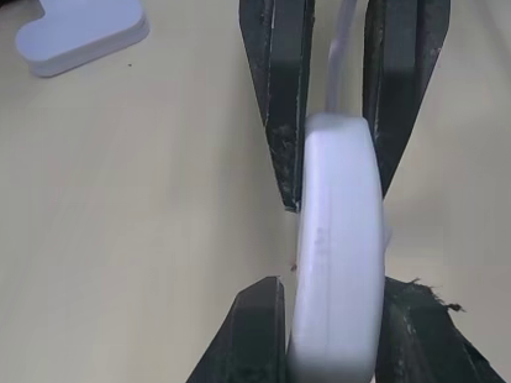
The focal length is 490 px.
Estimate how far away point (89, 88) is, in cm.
27.1
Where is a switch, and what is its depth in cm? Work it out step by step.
Position in the image: (335, 266)
Endpoints: (299, 246), (384, 253)
Span in pixels = √((384 − 299)² + (253 − 246)²) = 85 px
Actual span ≈ 1.4 cm
Distance = focal length × actual span / span in pixels = 490 × 1.4 / 85 = 8.1 cm
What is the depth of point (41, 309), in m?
0.19
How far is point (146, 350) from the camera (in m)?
0.17
